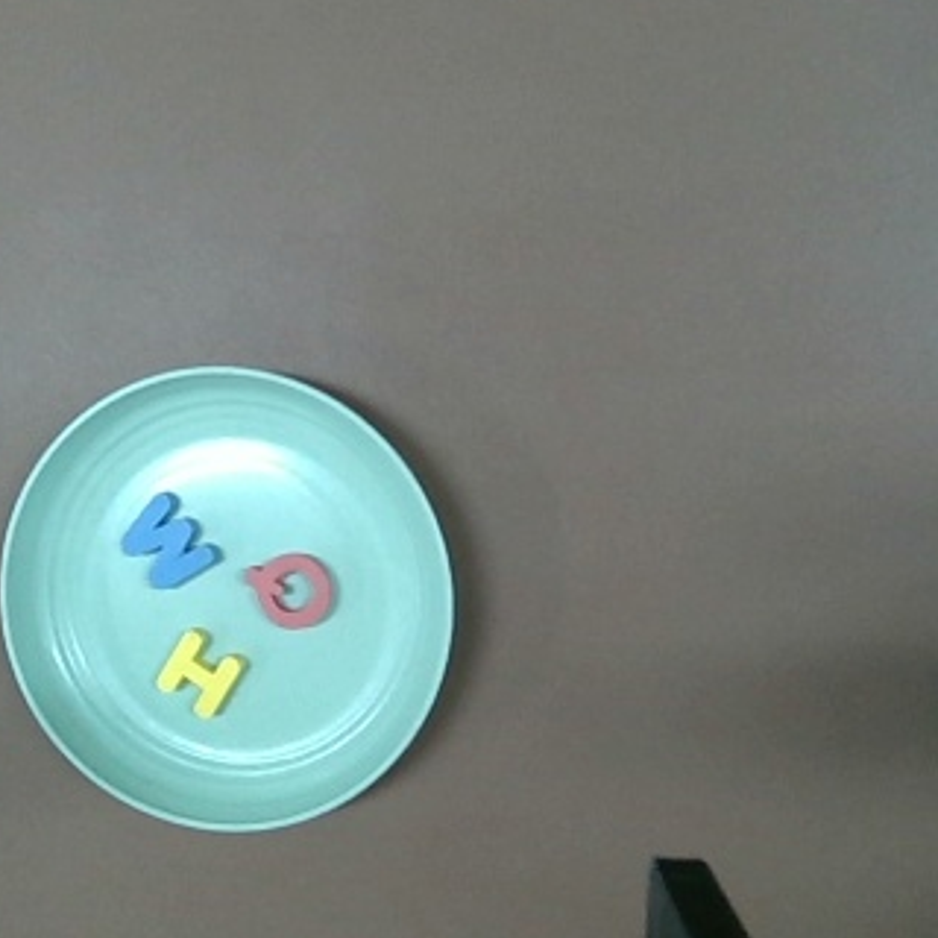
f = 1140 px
Is the blue zigzag letter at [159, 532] lost if only the left half of the frame is kept? No.
If I poke the blue zigzag letter on its right side, will it slide toward the centre of the photo? No.
